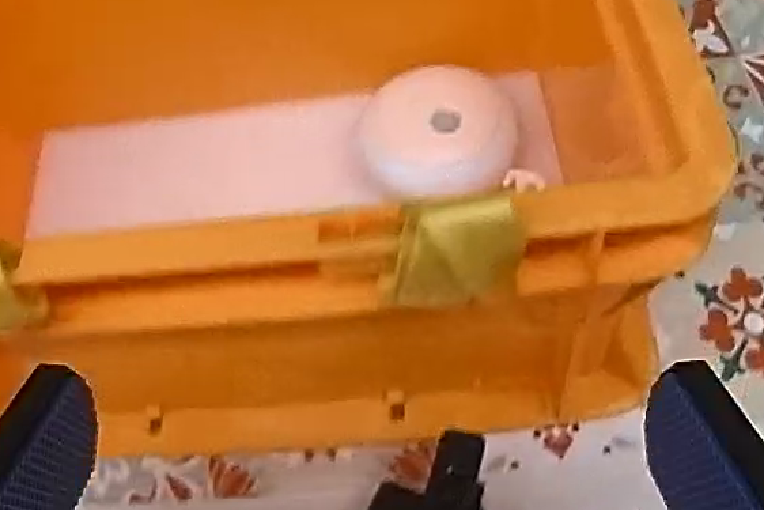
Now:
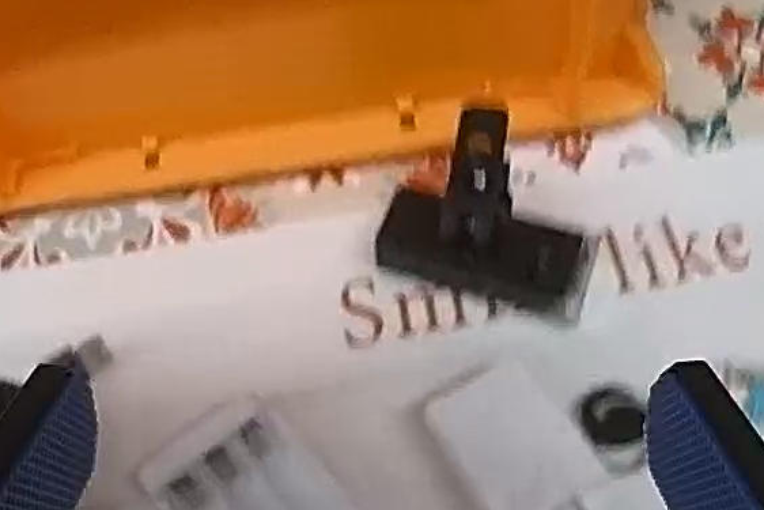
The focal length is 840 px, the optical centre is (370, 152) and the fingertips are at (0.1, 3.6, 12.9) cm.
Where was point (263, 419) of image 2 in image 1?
out of view
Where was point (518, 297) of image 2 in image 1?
out of view
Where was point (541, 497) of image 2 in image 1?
out of view
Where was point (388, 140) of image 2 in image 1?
[378, 428]
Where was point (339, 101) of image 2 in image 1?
[332, 392]
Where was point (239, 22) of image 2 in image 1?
[229, 346]
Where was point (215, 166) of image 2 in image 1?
[214, 439]
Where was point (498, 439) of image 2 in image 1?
out of view
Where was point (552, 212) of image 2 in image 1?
out of view
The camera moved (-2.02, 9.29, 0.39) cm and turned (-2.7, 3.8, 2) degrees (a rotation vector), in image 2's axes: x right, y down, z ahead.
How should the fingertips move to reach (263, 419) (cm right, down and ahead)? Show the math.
Same point in image 1: out of view, so can't triangulate
Estimated depth ~ 24.9 cm
Right of the camera ~ -3.3 cm
Down from the camera ~ 8.2 cm
Offset = (right, down, depth) - fingertips = (-3.3, 8.2, 24.9) - (0.1, 3.6, 12.9) = (-3.4, 4.6, 12.0) cm
Between the fingers? no
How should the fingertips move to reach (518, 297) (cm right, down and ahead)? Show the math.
Same point in image 1: out of view, so can't triangulate
Estimated depth ~ 26.4 cm
Right of the camera ~ 4.8 cm
Down from the camera ~ 4.6 cm
Offset = (right, down, depth) - fingertips = (4.8, 4.6, 26.4) - (0.1, 3.6, 12.9) = (4.7, 1.0, 13.5) cm
Between the fingers? no
